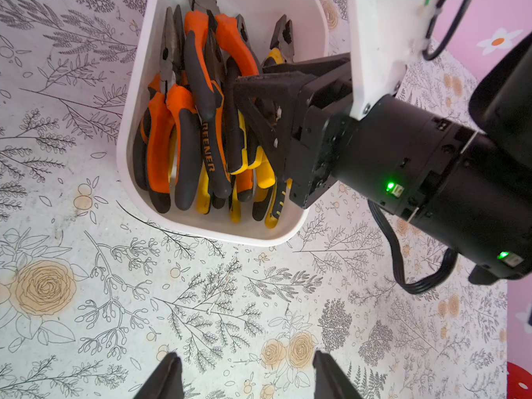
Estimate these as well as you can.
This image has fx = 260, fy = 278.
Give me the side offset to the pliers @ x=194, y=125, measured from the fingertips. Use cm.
Left: 4.6cm
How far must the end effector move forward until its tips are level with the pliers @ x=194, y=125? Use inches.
5.4in
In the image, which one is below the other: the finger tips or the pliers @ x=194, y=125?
The finger tips
